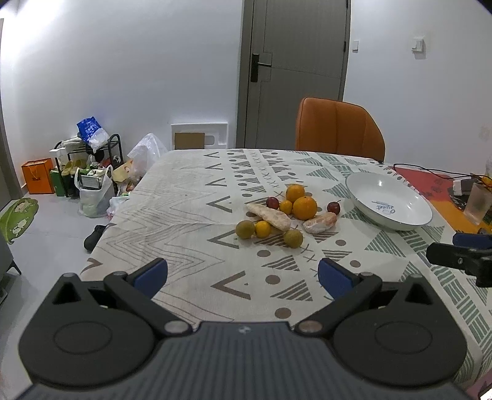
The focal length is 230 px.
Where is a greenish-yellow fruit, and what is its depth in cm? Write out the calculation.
Pixel: (245, 230)
Opposite edges: (235, 229), (254, 229)
Size in pixels = 254 − 235 = 19 px
Physical size ≈ 2.8 cm
Depth = focal length × physical size ÷ size in pixels = 230 × 2.8 ÷ 19 = 33.9 cm
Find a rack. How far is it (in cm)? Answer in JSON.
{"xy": [115, 141], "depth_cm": 166.7}
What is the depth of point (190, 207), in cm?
38.1
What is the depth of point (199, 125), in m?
1.718
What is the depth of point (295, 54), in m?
1.486
